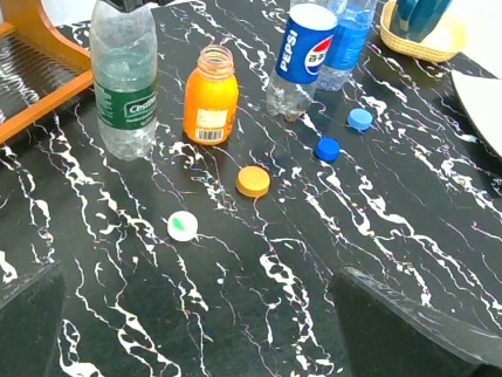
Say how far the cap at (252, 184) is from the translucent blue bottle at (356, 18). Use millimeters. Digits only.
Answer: 268
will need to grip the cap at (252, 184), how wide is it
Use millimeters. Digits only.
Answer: 40
